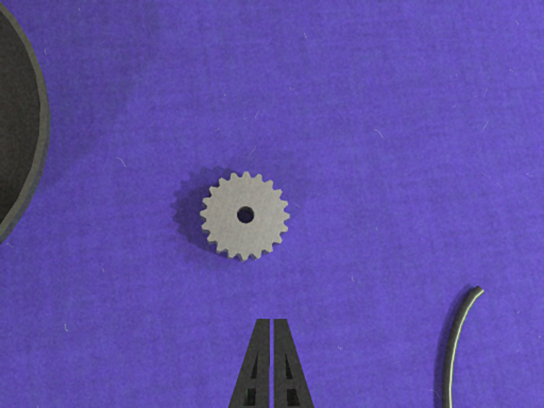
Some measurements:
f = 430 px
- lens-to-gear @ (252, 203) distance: 23.9 cm.
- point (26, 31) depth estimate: 25.5 cm.
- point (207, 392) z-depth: 22.9 cm.
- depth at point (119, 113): 25.3 cm.
